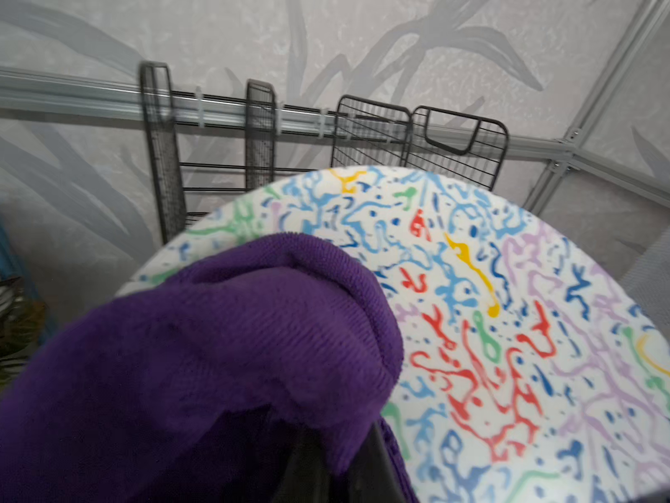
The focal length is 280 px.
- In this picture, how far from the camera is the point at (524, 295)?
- 0.134 m.
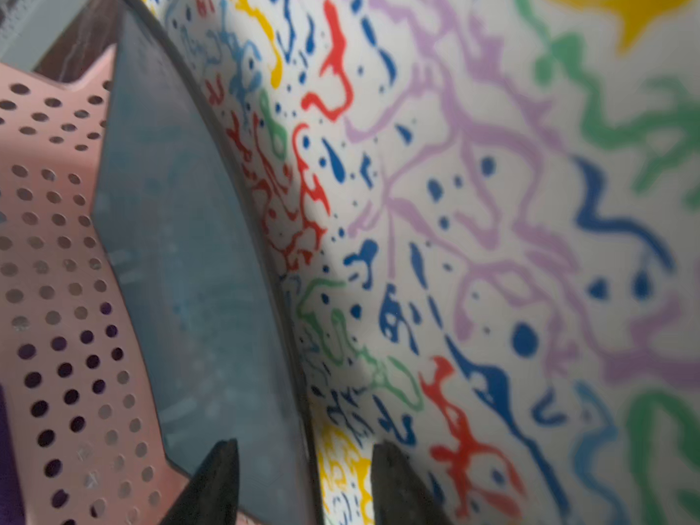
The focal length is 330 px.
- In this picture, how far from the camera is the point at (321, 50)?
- 0.079 m.
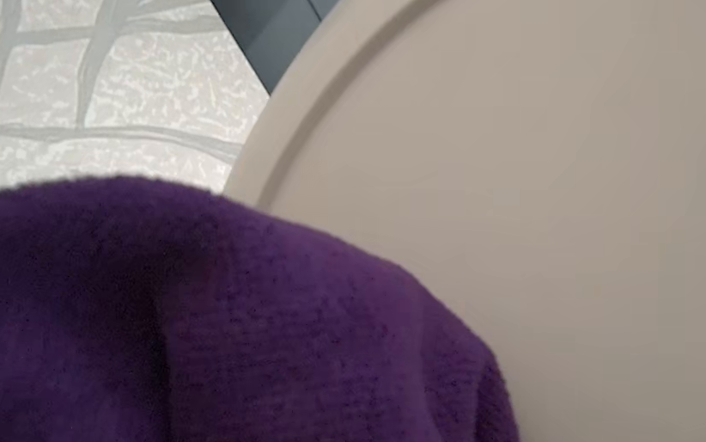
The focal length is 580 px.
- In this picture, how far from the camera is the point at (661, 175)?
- 0.087 m.
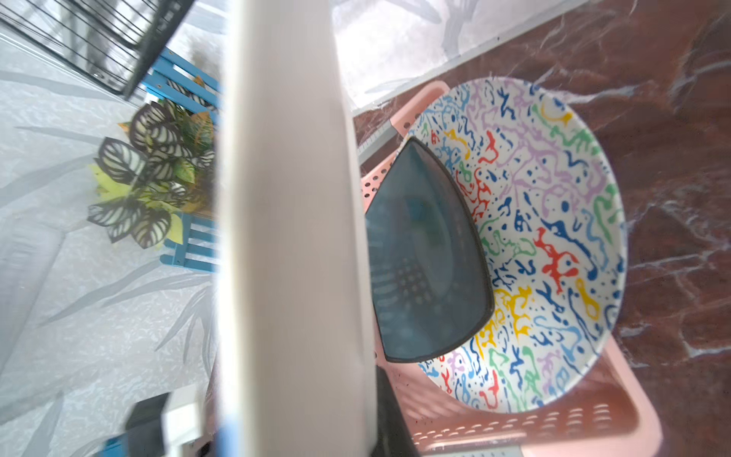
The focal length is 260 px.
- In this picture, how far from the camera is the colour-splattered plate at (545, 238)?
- 0.162 m.
